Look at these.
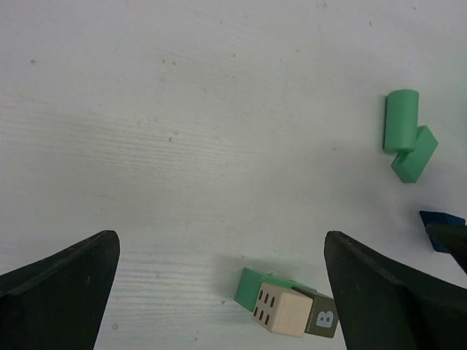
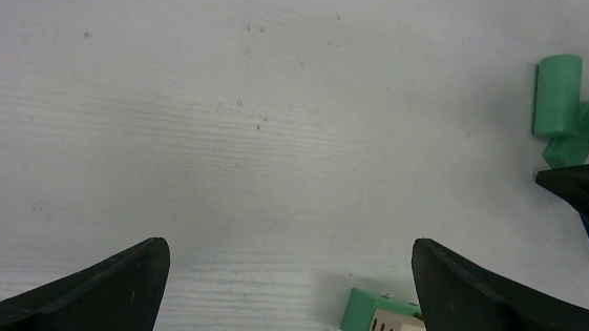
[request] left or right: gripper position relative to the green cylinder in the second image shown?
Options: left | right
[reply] left
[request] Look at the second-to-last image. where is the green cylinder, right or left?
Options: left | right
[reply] right
